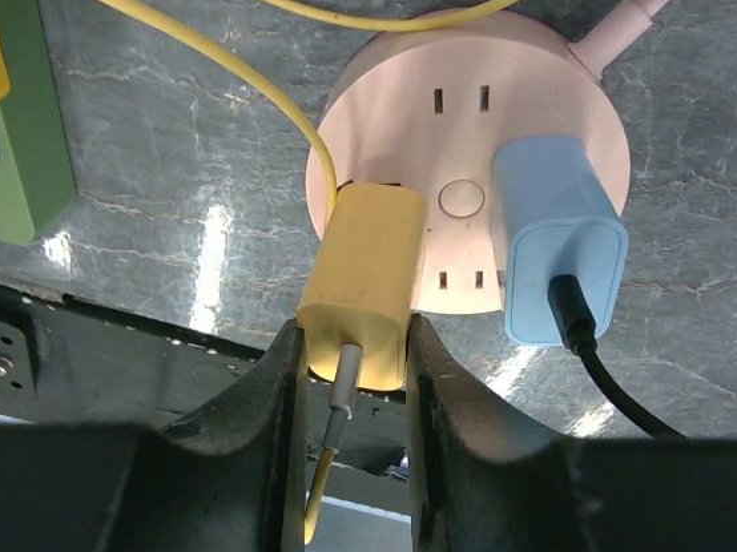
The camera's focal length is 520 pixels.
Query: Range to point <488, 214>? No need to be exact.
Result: ~0.17 meters.
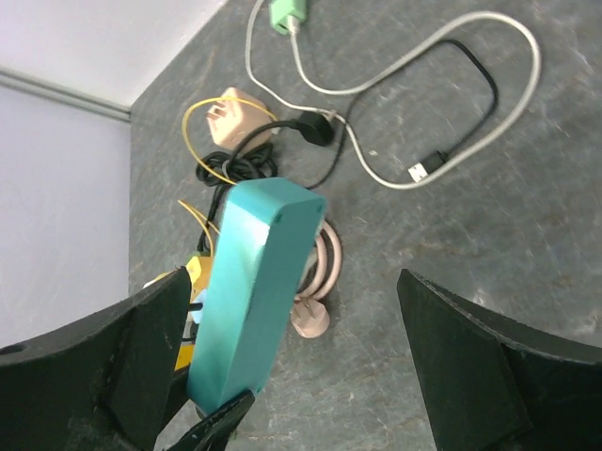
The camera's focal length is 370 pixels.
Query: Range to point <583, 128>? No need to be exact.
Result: ~0.24 meters.
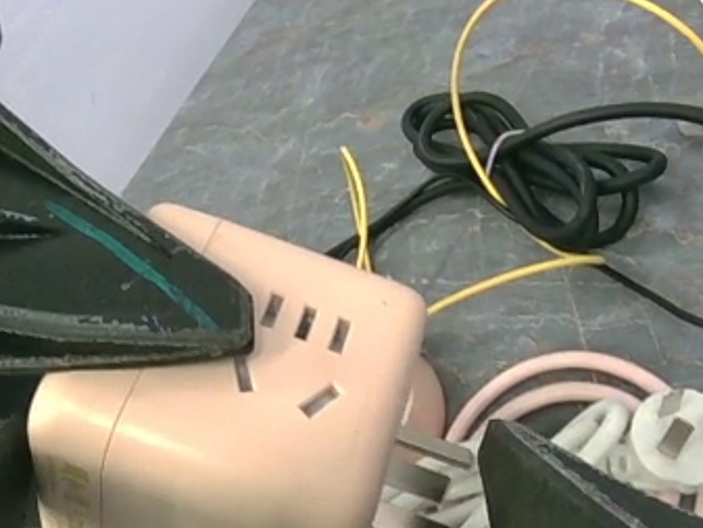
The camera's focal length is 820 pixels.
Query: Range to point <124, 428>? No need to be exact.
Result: ~0.12 meters.
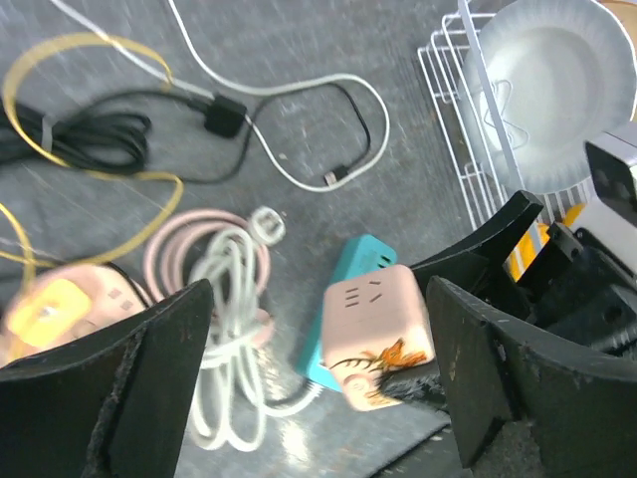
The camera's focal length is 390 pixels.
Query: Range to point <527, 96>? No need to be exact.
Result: ~0.45 meters.
